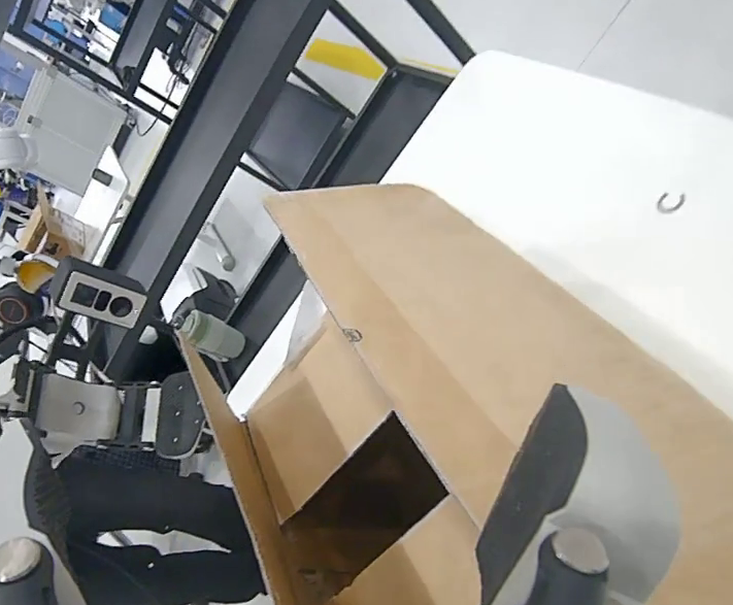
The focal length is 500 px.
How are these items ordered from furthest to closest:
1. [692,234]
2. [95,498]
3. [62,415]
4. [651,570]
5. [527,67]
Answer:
[95,498]
[527,67]
[692,234]
[62,415]
[651,570]

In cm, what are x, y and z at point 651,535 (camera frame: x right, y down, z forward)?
(4.4, 3.6, 7.7)

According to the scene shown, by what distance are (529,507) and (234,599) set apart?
46.51 inches

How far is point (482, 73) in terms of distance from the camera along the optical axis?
61.5 centimetres

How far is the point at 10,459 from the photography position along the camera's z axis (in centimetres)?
8.9

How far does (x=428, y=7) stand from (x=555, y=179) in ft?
1.118

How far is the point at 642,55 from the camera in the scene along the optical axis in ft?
3.960

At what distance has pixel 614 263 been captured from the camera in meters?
0.417

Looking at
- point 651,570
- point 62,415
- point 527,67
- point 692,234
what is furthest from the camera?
point 527,67

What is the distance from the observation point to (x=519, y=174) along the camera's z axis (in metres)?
0.522

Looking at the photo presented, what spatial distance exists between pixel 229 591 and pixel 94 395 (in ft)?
2.994

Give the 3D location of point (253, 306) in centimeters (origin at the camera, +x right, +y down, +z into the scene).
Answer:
(-26.6, 1.3, 115.8)

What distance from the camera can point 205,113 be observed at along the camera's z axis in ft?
2.737

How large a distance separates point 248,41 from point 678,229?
26.25 inches

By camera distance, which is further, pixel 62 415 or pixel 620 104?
pixel 620 104

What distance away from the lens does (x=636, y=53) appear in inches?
48.01

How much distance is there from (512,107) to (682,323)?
0.301 meters

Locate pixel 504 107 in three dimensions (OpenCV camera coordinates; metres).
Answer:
(0.147, -0.207, 0.570)

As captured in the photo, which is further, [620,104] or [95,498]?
[95,498]

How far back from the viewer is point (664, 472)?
82 millimetres

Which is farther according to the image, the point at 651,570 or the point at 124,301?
the point at 124,301

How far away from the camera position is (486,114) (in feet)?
1.923

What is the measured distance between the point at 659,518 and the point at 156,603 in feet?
3.639
